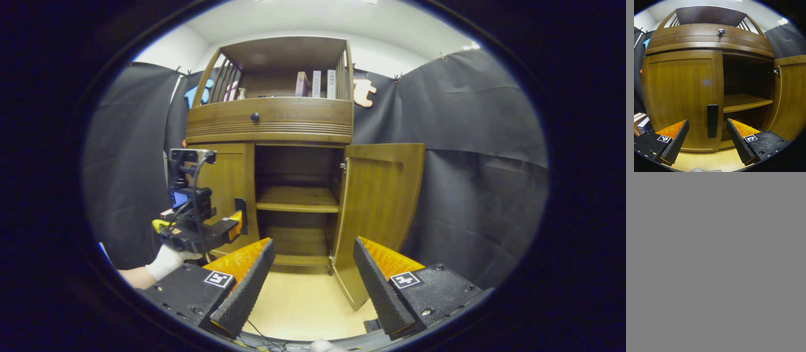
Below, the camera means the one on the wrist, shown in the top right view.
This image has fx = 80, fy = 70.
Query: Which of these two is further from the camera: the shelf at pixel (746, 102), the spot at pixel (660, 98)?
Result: the shelf at pixel (746, 102)
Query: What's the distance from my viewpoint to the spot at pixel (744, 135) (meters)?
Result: 0.082 meters
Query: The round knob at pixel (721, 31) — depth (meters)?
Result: 0.191 meters
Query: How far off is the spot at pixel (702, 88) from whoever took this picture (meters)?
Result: 0.199 meters
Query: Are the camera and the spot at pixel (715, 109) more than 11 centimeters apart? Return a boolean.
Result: true
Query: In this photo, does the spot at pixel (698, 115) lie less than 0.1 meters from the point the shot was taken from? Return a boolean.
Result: false
